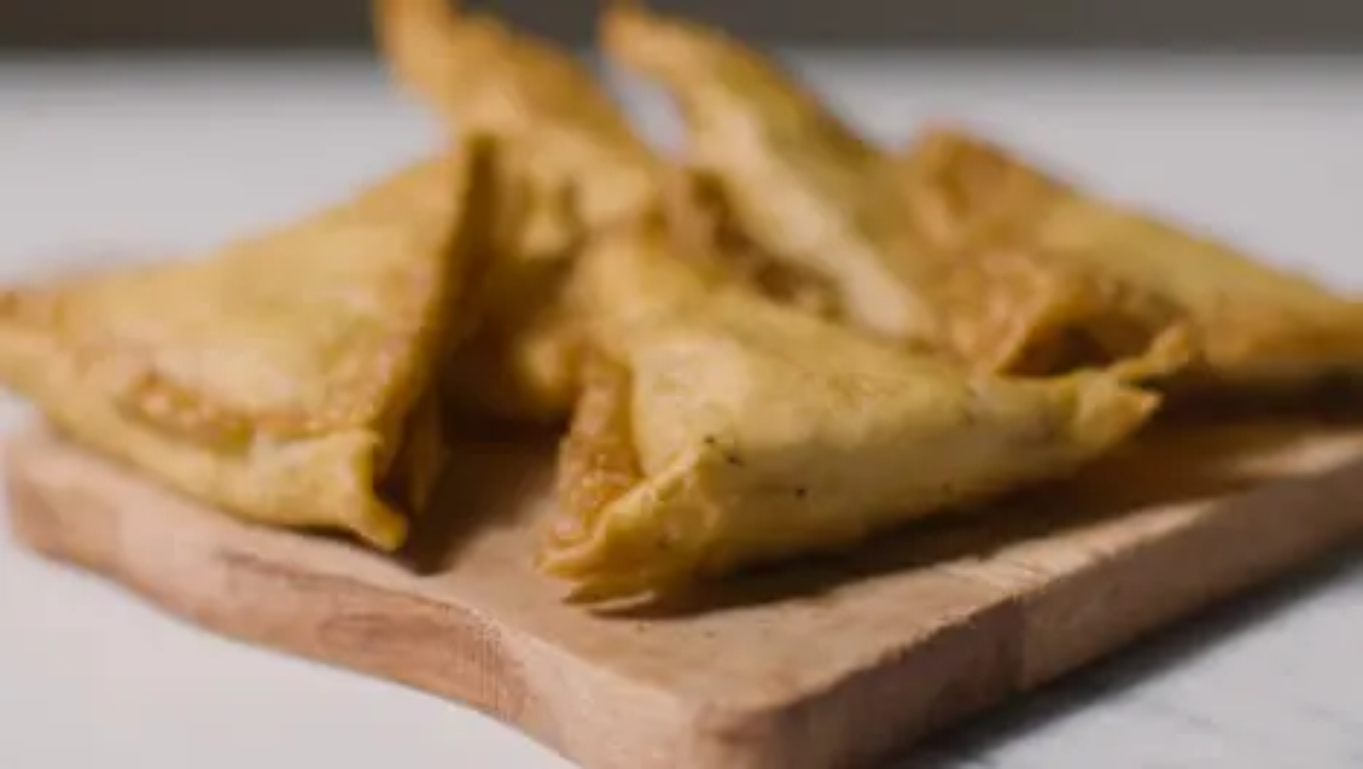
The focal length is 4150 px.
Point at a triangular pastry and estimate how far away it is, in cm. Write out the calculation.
Pixel: (779, 429)
Edge pixels: (575, 429), (1134, 429)
Size in pixels = 1134 − 575 = 559 px
True size ≈ 8.5 cm
Distance = focal length × true size / size in pixels = 4150 × 8.5 / 559 = 63.1 cm
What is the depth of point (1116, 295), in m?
0.679
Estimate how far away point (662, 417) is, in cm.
63.0
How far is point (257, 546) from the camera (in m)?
0.651
